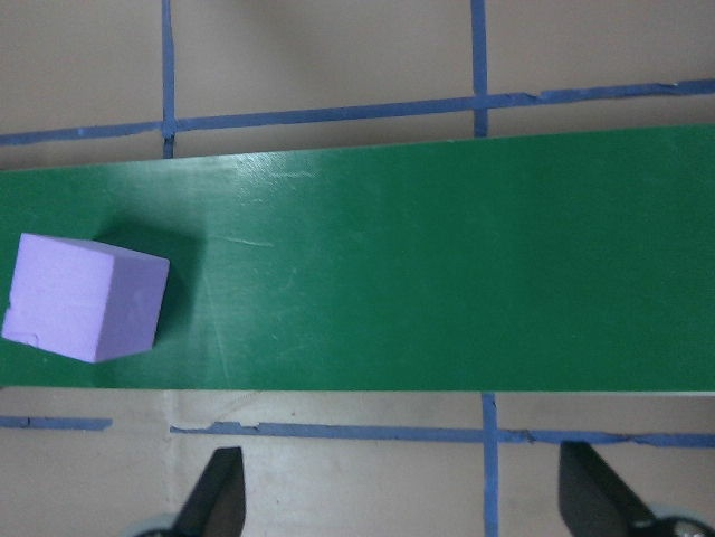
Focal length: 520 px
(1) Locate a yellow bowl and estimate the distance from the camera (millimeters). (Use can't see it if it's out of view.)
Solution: can't see it
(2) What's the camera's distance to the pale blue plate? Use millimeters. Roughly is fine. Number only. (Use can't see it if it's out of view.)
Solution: can't see it
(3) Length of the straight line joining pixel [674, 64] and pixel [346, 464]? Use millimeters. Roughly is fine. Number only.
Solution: 368
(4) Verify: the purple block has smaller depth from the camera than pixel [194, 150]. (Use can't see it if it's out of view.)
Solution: Yep.
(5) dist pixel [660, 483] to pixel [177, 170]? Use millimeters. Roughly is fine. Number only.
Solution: 393
